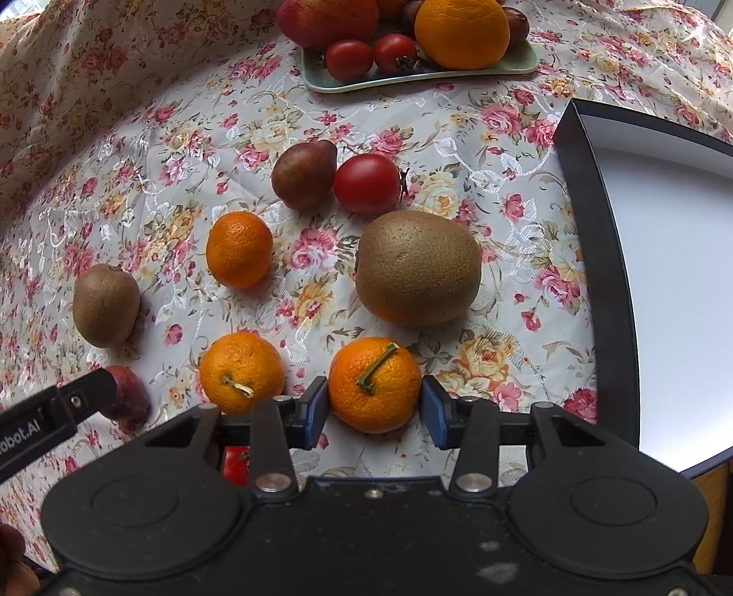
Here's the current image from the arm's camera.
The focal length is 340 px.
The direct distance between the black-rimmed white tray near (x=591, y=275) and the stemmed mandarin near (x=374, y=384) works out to 0.123 m.
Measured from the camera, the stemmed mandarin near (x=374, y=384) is 0.118 m away.
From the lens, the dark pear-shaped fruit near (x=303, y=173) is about 0.159 m away.
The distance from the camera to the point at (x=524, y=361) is 0.155 m.
